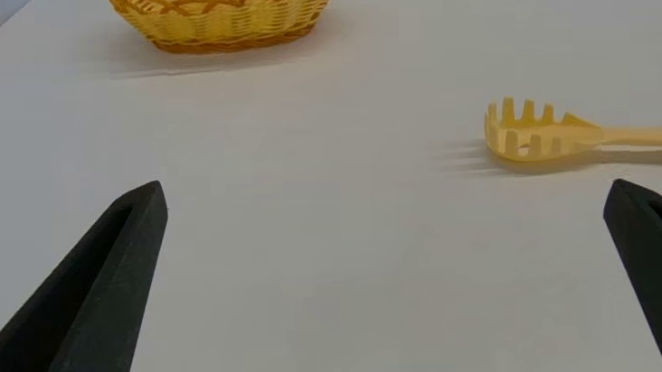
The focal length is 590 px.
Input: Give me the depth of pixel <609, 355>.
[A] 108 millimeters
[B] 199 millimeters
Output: [B] 199 millimeters
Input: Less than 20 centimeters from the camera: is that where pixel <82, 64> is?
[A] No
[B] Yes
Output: [A] No
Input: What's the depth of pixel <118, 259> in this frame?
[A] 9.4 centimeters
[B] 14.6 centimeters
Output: [A] 9.4 centimeters
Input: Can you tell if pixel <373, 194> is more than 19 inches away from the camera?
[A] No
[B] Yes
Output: [A] No
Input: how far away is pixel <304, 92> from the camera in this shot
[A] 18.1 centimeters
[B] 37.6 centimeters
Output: [B] 37.6 centimeters
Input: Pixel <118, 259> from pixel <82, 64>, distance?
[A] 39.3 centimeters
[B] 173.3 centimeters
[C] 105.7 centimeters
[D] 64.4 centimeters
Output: [A] 39.3 centimeters
